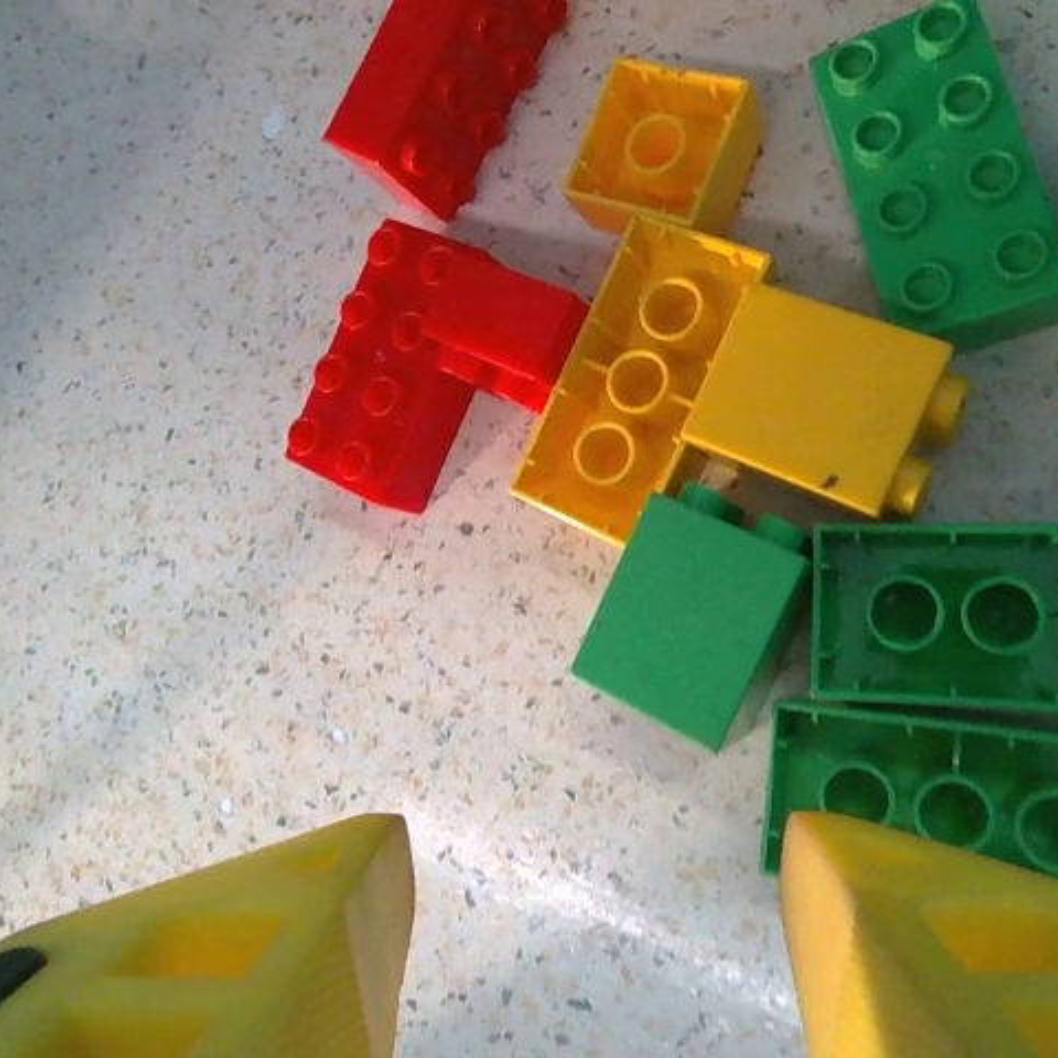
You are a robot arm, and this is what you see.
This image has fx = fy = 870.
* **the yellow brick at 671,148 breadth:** 3.5 cm
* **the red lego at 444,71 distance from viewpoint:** 19.6 cm
